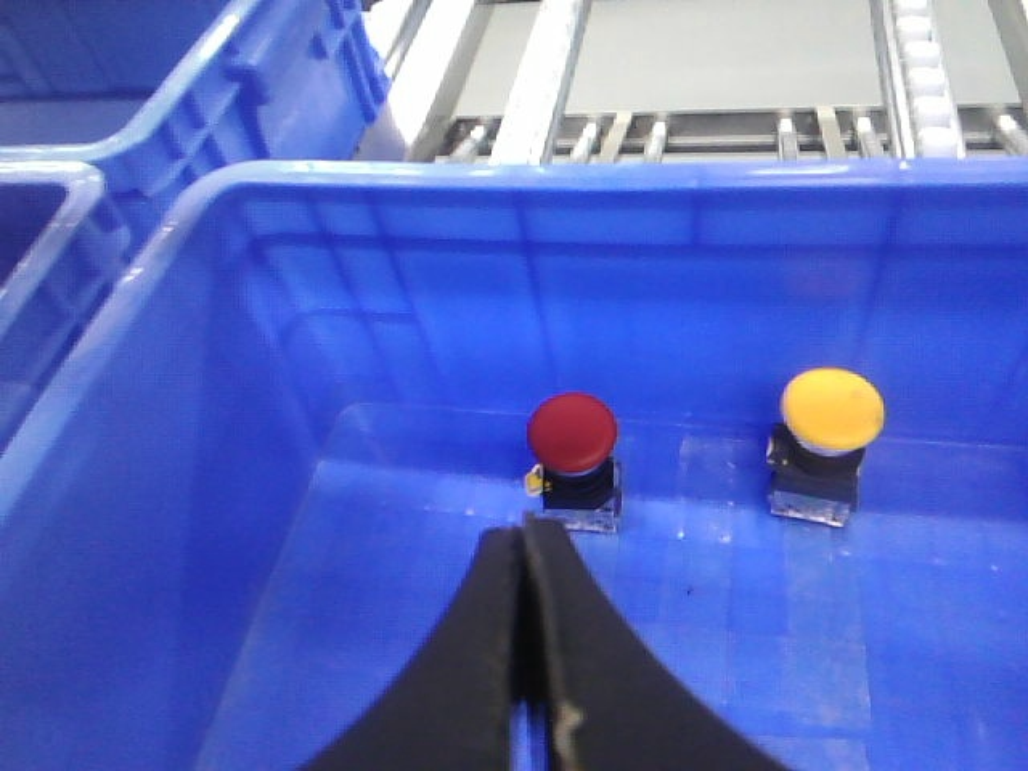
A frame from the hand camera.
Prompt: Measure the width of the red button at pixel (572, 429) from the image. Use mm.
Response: 36 mm

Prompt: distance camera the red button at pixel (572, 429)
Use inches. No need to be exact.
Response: 13 in

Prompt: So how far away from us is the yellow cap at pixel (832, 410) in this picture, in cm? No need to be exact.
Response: 31 cm

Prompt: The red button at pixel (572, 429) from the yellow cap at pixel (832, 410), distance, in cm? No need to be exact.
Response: 10 cm

